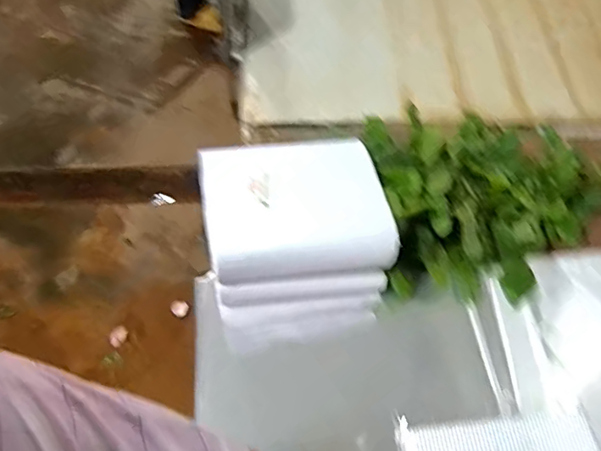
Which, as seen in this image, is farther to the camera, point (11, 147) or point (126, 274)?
point (11, 147)

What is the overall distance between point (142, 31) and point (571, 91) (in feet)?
6.555

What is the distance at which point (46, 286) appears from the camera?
1637 millimetres

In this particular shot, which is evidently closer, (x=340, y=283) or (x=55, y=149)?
(x=340, y=283)

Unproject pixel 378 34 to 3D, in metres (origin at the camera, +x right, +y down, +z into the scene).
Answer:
(0.151, -0.372, 1.039)

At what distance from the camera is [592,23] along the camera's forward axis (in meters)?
1.129

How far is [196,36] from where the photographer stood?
2273 mm

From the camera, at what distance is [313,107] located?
95.3 centimetres

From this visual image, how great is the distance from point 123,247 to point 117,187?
30.9cm

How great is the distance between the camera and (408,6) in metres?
1.100

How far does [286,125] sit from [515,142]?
357 mm

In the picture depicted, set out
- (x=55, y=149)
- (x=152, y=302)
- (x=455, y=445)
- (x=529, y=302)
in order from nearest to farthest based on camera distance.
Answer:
(x=455, y=445) < (x=529, y=302) < (x=152, y=302) < (x=55, y=149)

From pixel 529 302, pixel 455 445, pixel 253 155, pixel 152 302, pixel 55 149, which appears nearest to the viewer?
pixel 455 445

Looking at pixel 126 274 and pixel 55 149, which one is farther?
pixel 55 149

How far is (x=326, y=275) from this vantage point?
2.138 ft

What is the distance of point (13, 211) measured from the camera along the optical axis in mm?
1816

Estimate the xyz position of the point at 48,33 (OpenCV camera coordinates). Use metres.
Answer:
(-1.000, -0.763, 2.075)

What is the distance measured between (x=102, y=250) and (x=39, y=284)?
0.224 meters

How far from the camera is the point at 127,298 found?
1590mm

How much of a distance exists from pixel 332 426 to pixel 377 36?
733 mm

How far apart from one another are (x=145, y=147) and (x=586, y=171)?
1.568 meters

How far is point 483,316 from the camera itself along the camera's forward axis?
665 millimetres

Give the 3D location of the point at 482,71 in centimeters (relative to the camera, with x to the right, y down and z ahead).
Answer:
(34.9, -29.5, 103.2)
